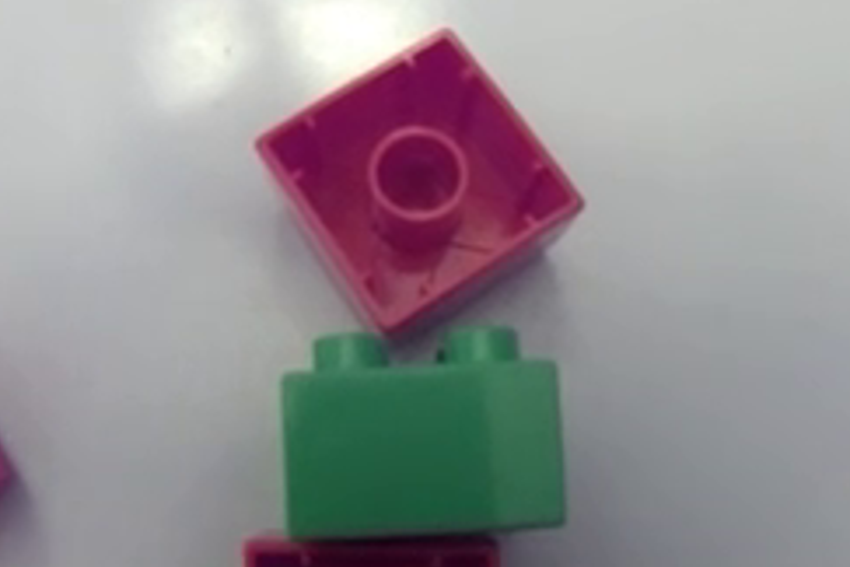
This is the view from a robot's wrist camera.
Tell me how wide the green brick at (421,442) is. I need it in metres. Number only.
0.019
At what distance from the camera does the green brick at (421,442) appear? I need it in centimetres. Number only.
8.8
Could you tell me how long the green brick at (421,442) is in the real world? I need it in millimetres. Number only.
31
